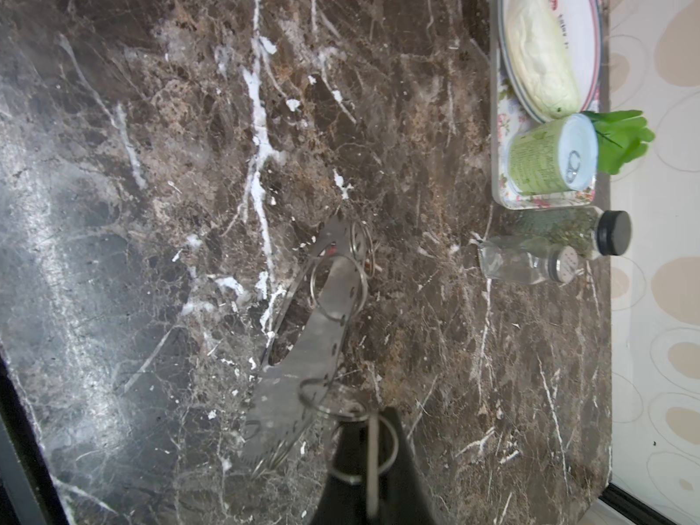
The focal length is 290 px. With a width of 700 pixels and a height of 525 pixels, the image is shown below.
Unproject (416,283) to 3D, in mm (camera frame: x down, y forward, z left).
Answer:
(20, 295, -69)

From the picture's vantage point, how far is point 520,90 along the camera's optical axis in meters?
0.300

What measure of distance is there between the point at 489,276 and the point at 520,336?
118 mm

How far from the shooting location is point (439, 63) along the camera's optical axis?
28.5cm

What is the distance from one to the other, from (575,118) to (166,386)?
425mm

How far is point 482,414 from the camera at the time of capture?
14.03 inches

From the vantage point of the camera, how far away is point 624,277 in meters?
0.496

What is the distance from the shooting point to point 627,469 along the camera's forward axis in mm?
554

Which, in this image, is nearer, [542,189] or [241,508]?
[241,508]

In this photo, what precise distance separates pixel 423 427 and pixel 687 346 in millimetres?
492

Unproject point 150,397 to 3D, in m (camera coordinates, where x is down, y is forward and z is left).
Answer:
(0.084, 0.208, 0.132)

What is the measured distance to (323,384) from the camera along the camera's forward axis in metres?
0.261

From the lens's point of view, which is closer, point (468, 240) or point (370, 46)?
point (370, 46)

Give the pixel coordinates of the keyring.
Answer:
(364, 285)

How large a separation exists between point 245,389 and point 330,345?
0.237ft

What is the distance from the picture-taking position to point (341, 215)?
0.254 metres

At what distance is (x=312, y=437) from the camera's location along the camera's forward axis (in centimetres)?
26.0
